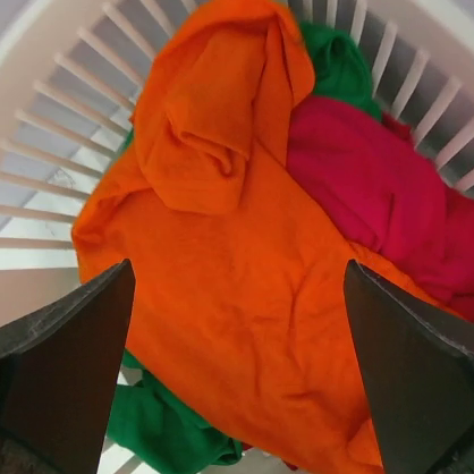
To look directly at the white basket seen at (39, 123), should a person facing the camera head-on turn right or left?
Right.
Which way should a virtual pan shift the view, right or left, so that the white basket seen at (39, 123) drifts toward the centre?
Left.
